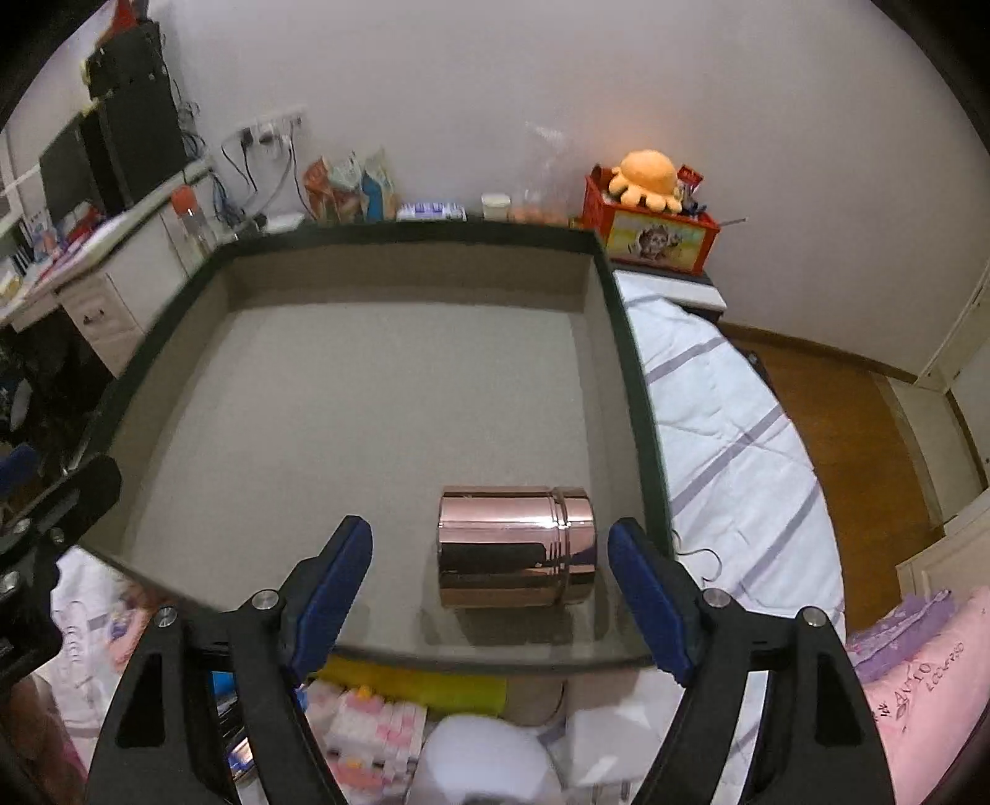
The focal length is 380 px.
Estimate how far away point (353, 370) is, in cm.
21.6
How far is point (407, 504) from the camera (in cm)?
17.1
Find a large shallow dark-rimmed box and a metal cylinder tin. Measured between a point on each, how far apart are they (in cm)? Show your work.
Large shallow dark-rimmed box: at (321, 376), depth: about 21.4 cm
Metal cylinder tin: at (510, 546), depth: about 11.8 cm
Difference in the image plane: about 12.7 cm
Depth difference = 21.4 - 11.8 = 9.6 cm
Distance = sqrt(difference in the image plane^2 + depth difference^2) = sqrt(12.7^2 + 9.6^2) = 15.9 cm
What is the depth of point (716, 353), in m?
0.235
